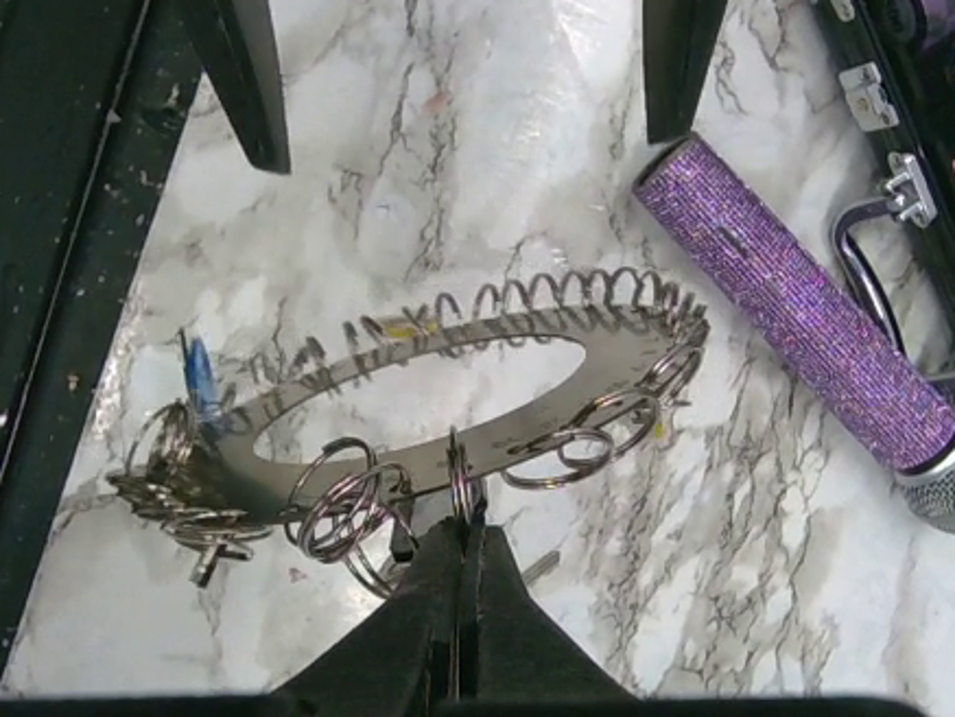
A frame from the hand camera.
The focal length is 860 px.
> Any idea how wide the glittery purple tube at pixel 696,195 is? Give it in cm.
3.6 cm
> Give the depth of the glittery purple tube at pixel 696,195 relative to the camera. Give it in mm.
353 mm
